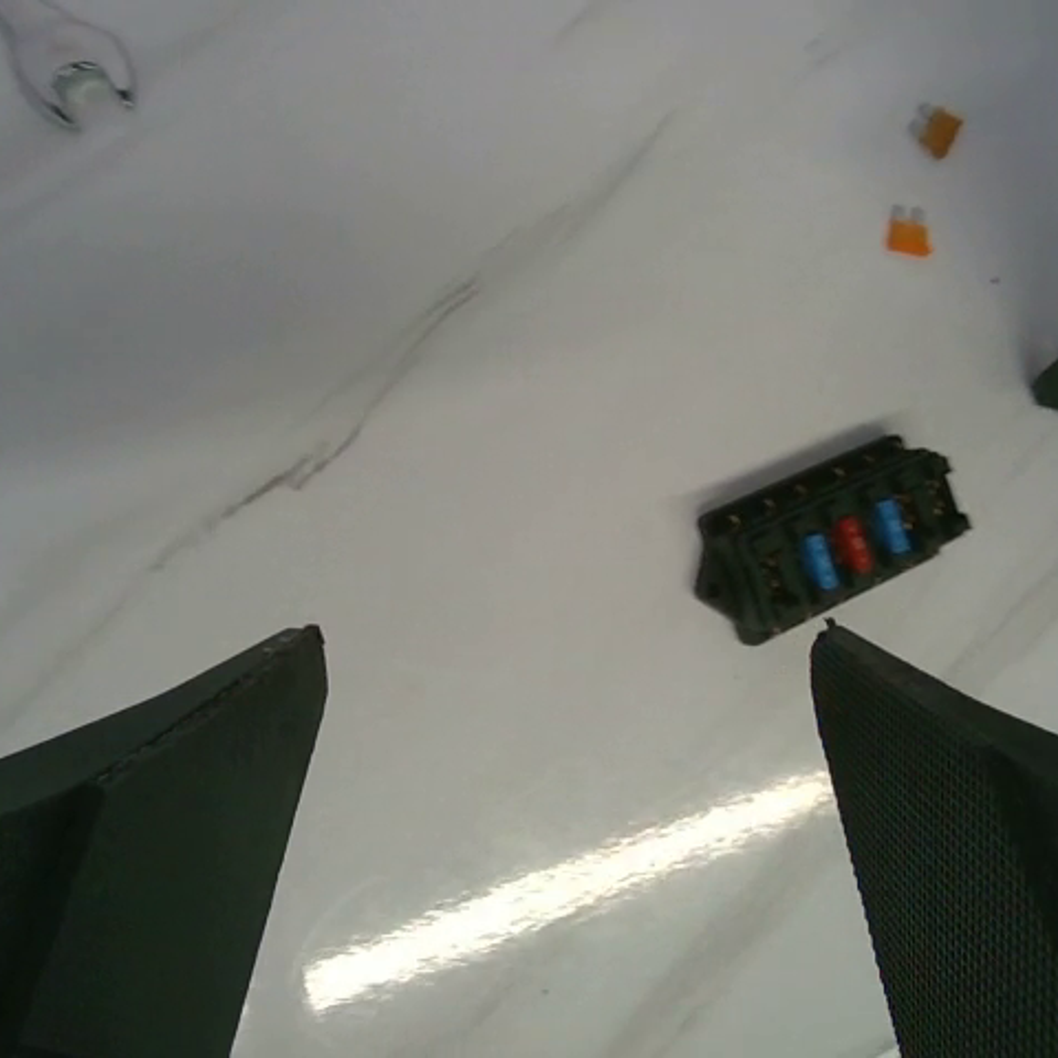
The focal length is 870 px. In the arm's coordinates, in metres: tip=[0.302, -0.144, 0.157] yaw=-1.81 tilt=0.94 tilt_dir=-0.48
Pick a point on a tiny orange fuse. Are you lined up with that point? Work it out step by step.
Tiny orange fuse: at (935, 126)
Spot straight below the gripper: (415, 596)
Error right in the image: about 0.215 m
Error up in the image: about 0.191 m
Image right, in the arm's axes = (cos(yaw), sin(yaw)) = (cos(-1.81), sin(-1.81)) = (-0.237, -0.972)
Image up, in the arm's axes = (-sin(yaw), cos(yaw)) = (0.972, -0.237)
Move = error right * image right + error up * image up = 0.215 * (-0.237, -0.972) + 0.191 * (0.972, -0.237) = (0.135, -0.254) m
New position = tip + move = (0.302, -0.144) + (0.135, -0.254) = (0.437, -0.398) m
Distance to move = sqrt(0.135^2 + (-0.254)^2) = 0.288 m
Lined up (within 0.02 m)? 0.288 >= 0.02, so no
